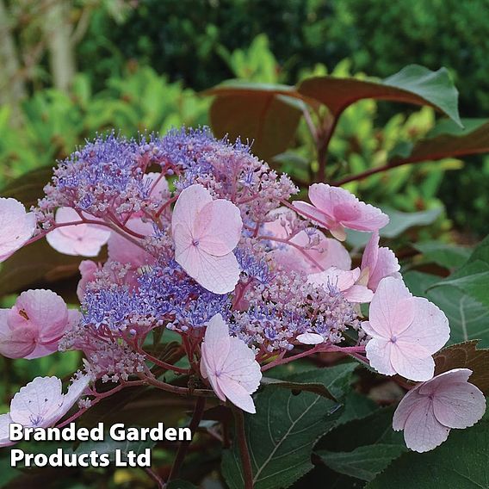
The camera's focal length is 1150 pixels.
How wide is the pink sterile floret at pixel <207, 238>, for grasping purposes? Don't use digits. three centimetres
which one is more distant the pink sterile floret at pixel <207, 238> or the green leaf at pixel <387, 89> the green leaf
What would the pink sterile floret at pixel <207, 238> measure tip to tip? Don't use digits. four centimetres
